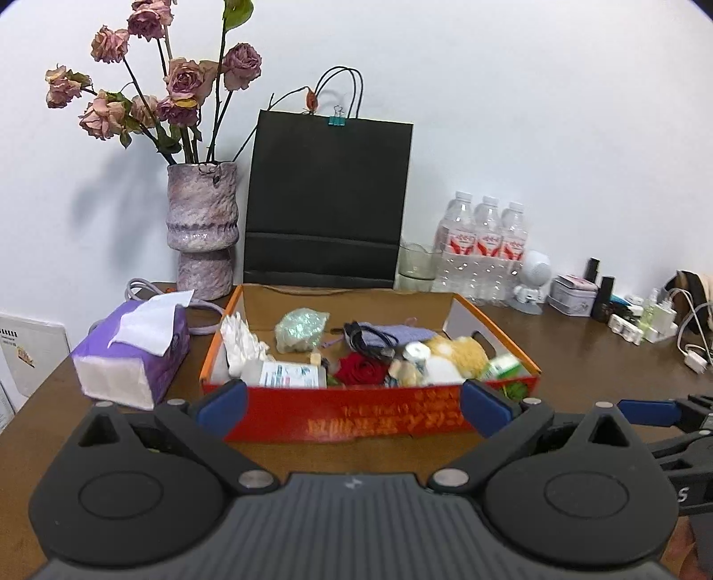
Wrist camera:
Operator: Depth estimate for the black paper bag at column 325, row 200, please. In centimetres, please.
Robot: around 51.5 centimetres
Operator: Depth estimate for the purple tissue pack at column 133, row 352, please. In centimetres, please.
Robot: around 26.7 centimetres
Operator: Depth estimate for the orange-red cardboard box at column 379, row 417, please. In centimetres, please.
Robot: around 28.5 centimetres
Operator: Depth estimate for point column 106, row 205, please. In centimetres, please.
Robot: around 56.7 centimetres
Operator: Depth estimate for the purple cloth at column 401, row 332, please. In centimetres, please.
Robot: around 38.7 centimetres
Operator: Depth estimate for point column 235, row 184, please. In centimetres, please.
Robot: around 52.9 centimetres
